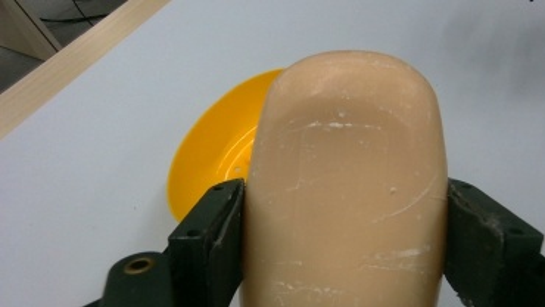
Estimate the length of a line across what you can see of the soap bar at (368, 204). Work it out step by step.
Actual span ≈ 5.4 cm
Edges: (246, 199), (445, 208)
Span in the image = √((445 - 246)² + (208 - 199)²) = 199 px
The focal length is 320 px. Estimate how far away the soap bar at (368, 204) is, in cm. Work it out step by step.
Depth = focal length × actual span / span in the image = 320 × 5.4 / 199 = 8.7 cm
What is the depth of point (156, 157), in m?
0.264
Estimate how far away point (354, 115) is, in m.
0.082
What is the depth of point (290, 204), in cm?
8.1
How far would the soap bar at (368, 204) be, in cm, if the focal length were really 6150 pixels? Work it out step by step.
Depth = focal length × actual span / span in the image = 6150 × 5.4 / 199 = 166.9 cm
